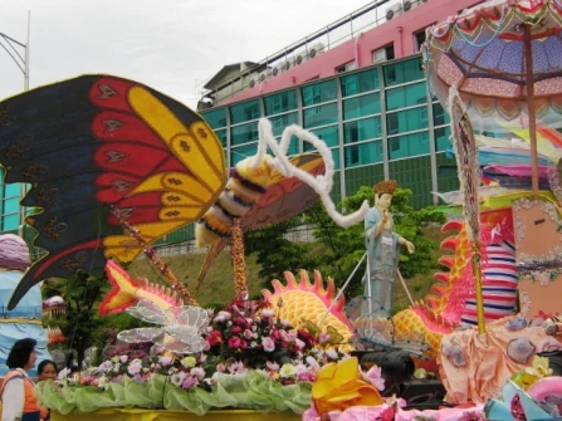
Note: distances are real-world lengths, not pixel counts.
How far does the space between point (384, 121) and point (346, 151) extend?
1916 mm

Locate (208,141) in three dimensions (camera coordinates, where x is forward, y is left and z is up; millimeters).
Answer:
(9051, 877, 834)

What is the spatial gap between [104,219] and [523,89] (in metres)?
6.26

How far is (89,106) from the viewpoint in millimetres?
8155

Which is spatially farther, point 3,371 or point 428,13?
point 428,13

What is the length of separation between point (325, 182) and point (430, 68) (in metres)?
2.24

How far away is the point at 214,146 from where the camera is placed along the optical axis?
9160 millimetres

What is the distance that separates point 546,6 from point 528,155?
9.47ft

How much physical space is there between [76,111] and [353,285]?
1197 cm

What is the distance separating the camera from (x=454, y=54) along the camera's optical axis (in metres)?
10.4

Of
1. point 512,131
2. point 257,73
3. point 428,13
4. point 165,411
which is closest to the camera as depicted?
point 165,411

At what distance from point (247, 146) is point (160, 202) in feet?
65.0

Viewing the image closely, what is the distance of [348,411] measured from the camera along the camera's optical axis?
3960 mm

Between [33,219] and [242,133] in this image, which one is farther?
[242,133]

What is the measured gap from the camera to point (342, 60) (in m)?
31.8

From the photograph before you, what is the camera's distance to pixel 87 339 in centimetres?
2057

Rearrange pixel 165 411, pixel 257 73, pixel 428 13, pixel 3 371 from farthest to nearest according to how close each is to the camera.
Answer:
pixel 257 73, pixel 428 13, pixel 3 371, pixel 165 411

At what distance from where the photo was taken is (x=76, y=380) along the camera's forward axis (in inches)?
236

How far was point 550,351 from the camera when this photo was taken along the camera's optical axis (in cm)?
561

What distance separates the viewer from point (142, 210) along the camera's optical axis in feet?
33.1

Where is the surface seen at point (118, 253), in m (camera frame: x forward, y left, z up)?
(10.76, 2.30, -0.61)

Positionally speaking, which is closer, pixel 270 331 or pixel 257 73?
pixel 270 331

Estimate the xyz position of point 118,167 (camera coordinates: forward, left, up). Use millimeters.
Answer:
(9176, 1972, 522)
